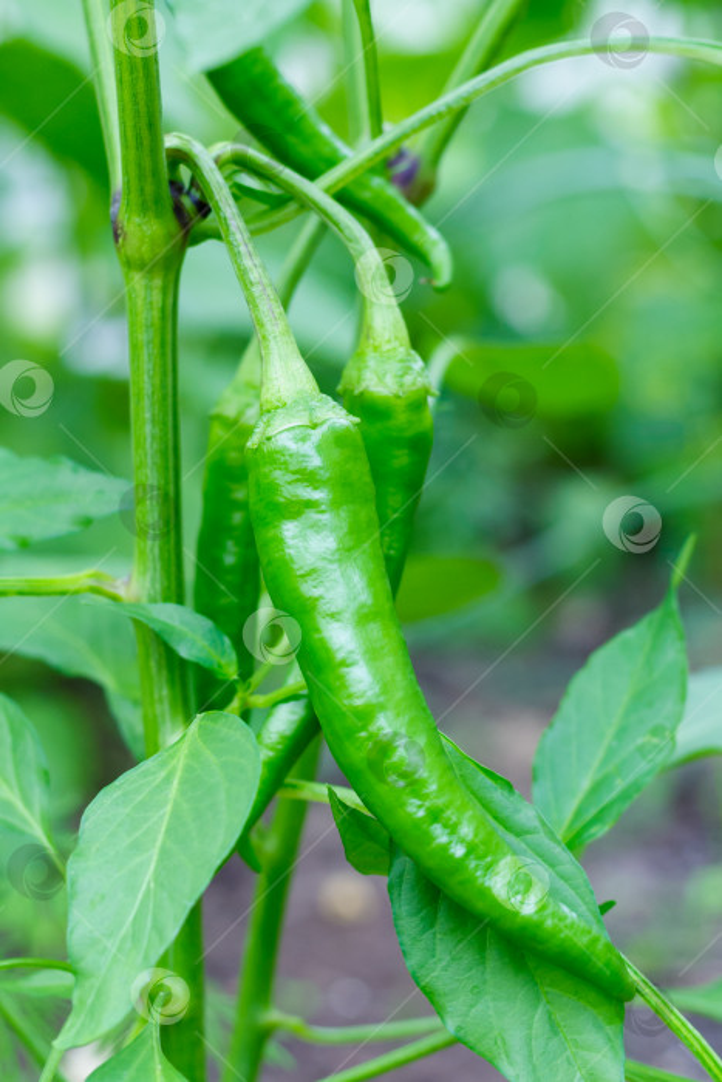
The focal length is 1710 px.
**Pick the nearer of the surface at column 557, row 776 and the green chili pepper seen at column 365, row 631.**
the green chili pepper seen at column 365, row 631

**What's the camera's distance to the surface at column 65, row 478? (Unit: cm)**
31.3 cm

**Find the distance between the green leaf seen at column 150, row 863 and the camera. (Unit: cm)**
25.0 cm

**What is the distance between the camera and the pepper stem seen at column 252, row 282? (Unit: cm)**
27.0 cm

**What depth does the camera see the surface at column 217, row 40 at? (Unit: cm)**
24.8 cm

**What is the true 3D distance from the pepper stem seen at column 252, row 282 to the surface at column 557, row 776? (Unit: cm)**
13.3 cm

